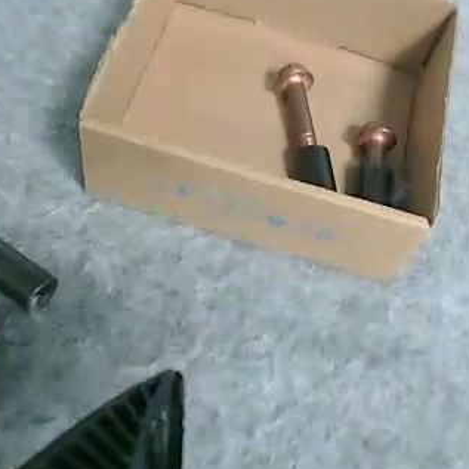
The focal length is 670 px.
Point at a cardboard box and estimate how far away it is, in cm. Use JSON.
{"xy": [233, 197], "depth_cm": 29.1}
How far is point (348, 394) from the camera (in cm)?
29.1
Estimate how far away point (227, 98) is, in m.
0.36
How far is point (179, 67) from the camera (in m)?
0.36
